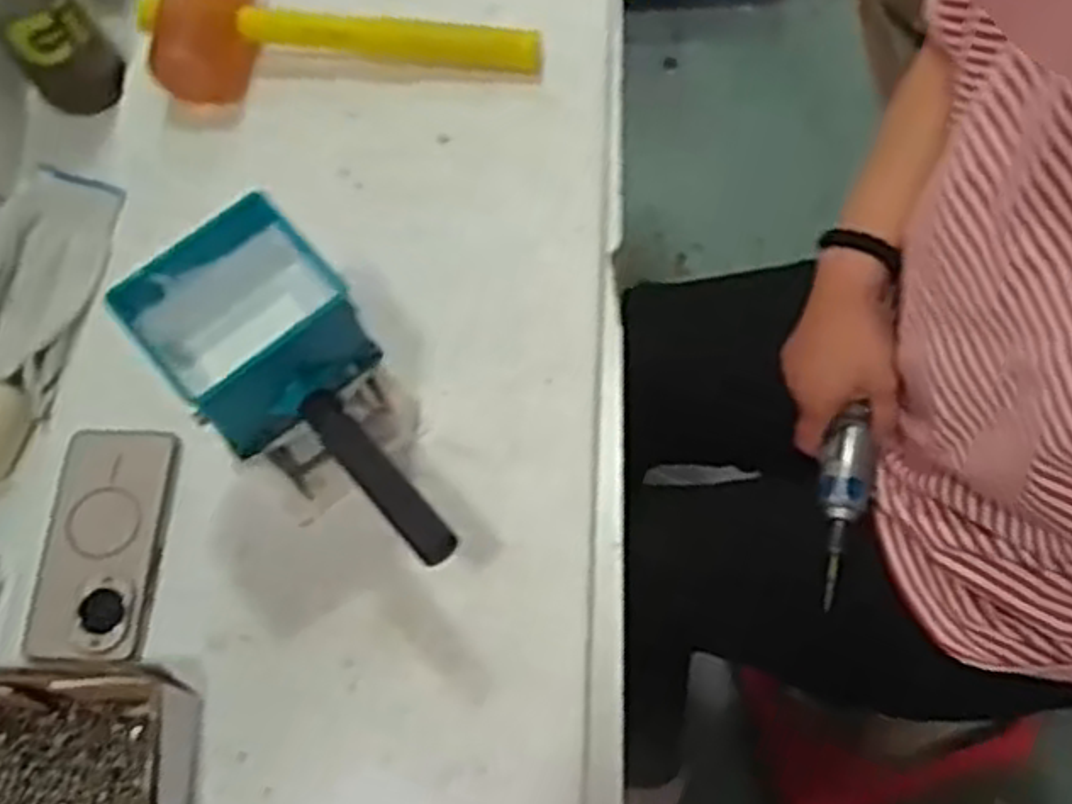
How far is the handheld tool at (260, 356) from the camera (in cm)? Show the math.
Edges: (176, 241), (450, 557)
Actual size parallel to the image plane ~ 26.0 cm
Apparent size = sqrt((450 - 176)**2 + (557 - 241)**2) = 418 px
Focal length ~ 1070 px
Depth = focal length * actual size / apparent size = 1070 * 26.0 / 418 = 66.6 cm
